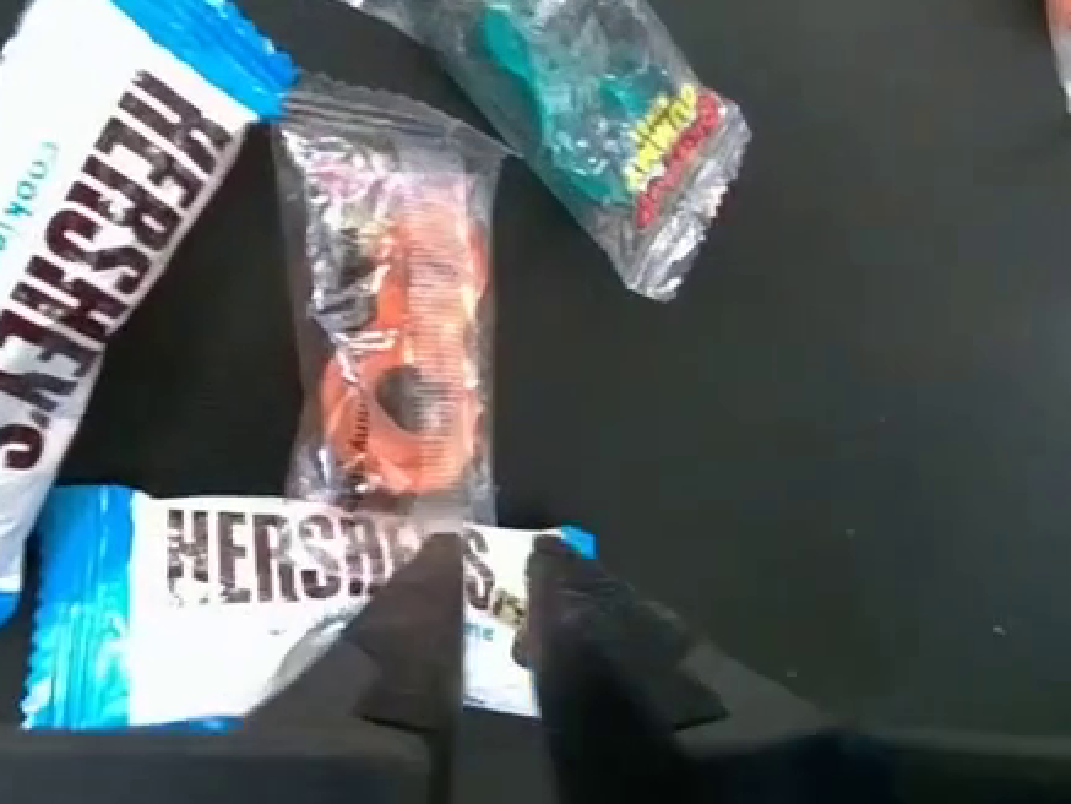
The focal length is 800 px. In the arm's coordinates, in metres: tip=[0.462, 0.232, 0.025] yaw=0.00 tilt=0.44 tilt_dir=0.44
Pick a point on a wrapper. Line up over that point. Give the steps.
Wrapper: at (339, 567)
Spot straight below the gripper: (417, 521)
Error right in the image ≈ -0.018 m
Error up in the image ≈ -0.002 m
Image right, in the arm's axes = (cos(yaw), sin(yaw)) = (cos(0.00), sin(0.00)) = (1.000, 0.000)
Image up, in the arm's axes = (-sin(yaw), cos(yaw)) = (0.000, 1.000)
Move = error right · image right + error up · image up = -0.018 · (1.000, 0.000) + (-0.002) · (0.000, 1.000) = (-0.018, -0.002) m
Target = tip + move = (0.462, 0.232) + (-0.018, -0.002) = (0.444, 0.230) m
Length of the move = √((-0.018)² + (-0.002)²) = 0.018 m
Already lined up (within 0.02 m)? 0.018 < 0.02, so yes
